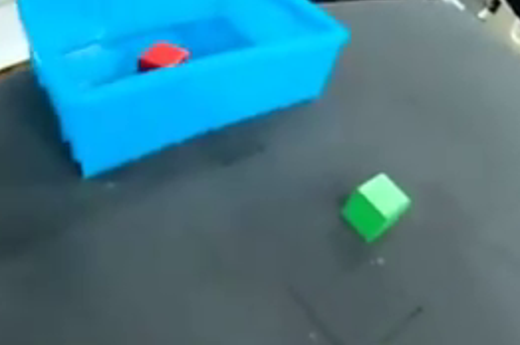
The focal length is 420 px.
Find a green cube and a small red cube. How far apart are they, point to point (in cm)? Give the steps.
Green cube: pixel (378, 205), depth ~ 26.9 cm
Small red cube: pixel (161, 56), depth ~ 30.0 cm
Gap across the image ~ 19.5 cm
Depth gap = 30.0 - 26.9 = 3.1 cm
Straight-line distance = sqrt(gap across the image**2 + depth gap**2) = sqrt(19.5**2 + 3.1**2) = 19.7 cm
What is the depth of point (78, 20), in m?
0.309
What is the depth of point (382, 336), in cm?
24.7
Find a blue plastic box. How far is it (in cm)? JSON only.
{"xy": [157, 6], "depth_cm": 35.4}
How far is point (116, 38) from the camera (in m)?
0.348
